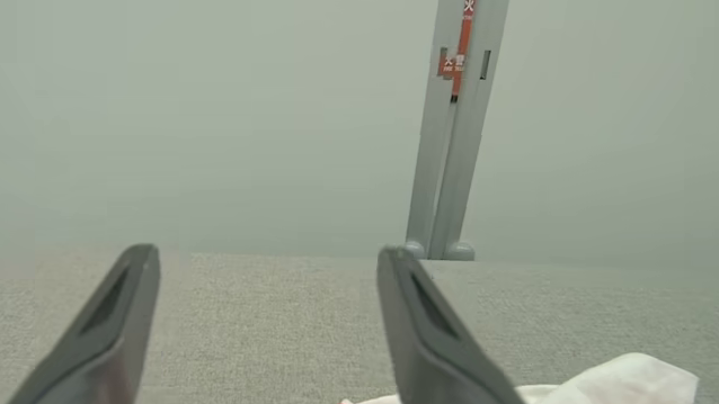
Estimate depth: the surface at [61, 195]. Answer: The surface at [61, 195] sits about 27.6 in away.
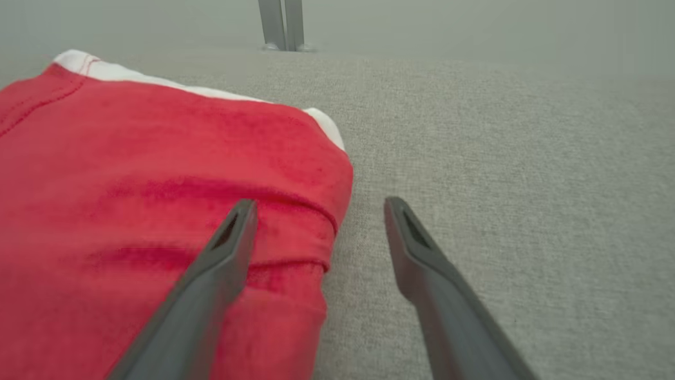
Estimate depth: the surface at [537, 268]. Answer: The surface at [537, 268] sits about 5.7 in away.
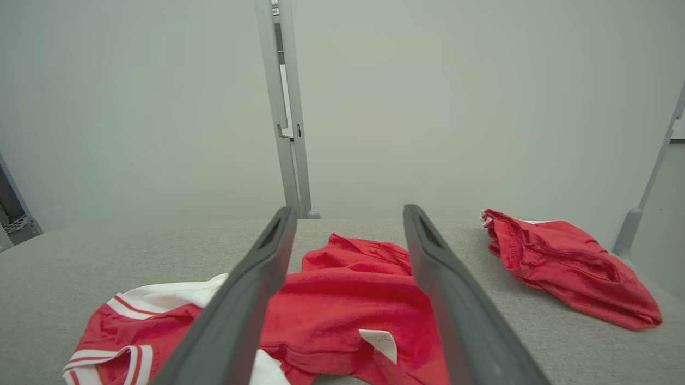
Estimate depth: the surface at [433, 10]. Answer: The surface at [433, 10] sits about 23.6 in away.
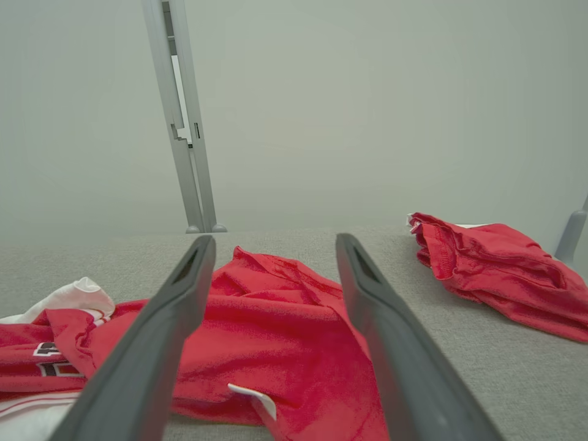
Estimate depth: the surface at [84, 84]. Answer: The surface at [84, 84] sits about 24.4 in away.
